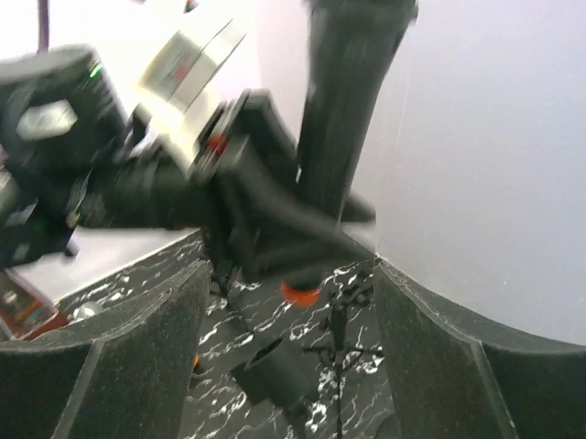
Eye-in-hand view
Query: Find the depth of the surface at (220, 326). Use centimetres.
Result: The surface at (220, 326) sits about 69.6 cm away.
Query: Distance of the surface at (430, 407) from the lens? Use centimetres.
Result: 8.8 cm, roughly.
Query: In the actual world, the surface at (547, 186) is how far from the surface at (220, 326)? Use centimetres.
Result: Approximately 58.5 cm.
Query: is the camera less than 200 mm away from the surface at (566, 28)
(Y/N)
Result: N.
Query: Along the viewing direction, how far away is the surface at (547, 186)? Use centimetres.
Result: I'd say 46.6 cm.
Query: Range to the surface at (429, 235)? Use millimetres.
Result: The camera is 668 mm from the surface at (429, 235).
